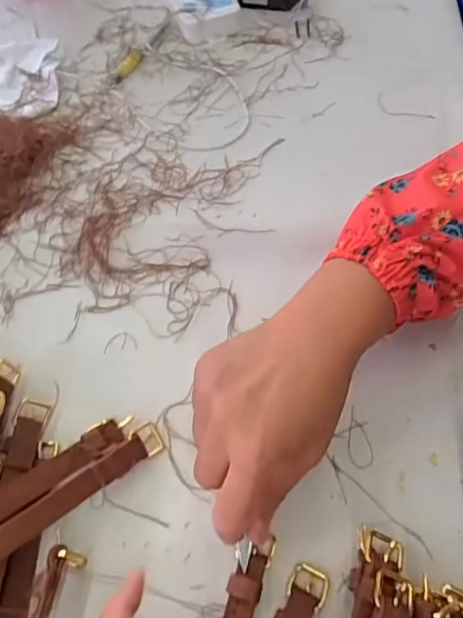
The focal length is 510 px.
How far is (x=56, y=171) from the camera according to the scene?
1.594 feet

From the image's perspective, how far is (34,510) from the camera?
32.8cm

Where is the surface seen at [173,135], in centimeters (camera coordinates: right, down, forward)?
(-5.7, -17.2, 49.8)

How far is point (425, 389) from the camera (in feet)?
1.178

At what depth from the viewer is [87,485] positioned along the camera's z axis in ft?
1.105

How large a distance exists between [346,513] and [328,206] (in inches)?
9.43

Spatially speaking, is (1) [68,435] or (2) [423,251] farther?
(1) [68,435]

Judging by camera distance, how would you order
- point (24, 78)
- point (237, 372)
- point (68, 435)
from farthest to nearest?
point (24, 78) → point (68, 435) → point (237, 372)

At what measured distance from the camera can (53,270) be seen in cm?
43.5

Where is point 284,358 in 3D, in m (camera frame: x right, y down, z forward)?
(0.031, 0.027, 0.300)

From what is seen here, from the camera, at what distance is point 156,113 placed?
523 millimetres

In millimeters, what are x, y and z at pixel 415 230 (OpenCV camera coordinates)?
(117, -50, 315)

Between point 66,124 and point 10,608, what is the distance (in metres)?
0.407

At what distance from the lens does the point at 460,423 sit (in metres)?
0.345

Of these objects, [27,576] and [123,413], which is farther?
[123,413]

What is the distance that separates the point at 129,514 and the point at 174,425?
0.060 metres

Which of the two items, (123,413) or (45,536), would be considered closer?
(45,536)

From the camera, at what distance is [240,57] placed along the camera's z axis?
0.557 metres

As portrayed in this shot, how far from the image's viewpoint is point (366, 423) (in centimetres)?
35.0

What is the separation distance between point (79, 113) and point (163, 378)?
30.6 cm

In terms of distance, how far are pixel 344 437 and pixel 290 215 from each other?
0.186 metres

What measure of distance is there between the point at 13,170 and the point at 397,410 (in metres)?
0.376

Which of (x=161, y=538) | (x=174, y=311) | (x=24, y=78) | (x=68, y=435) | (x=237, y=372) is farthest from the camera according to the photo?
(x=24, y=78)
